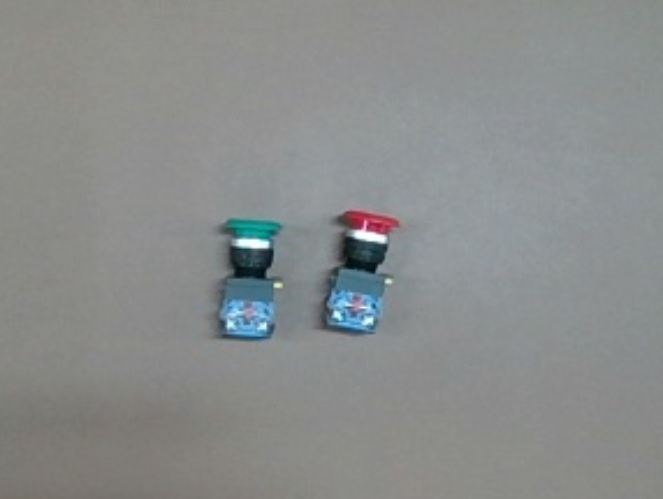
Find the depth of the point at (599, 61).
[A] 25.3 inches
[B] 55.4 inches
[A] 25.3 inches
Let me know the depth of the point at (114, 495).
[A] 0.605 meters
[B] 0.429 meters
[A] 0.605 meters
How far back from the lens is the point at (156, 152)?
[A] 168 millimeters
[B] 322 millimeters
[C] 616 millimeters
[C] 616 millimeters
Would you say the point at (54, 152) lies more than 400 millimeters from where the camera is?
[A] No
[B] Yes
[B] Yes
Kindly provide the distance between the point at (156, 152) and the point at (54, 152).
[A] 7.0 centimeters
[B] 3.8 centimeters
[A] 7.0 centimeters
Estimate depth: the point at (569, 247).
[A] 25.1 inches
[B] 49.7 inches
[A] 25.1 inches
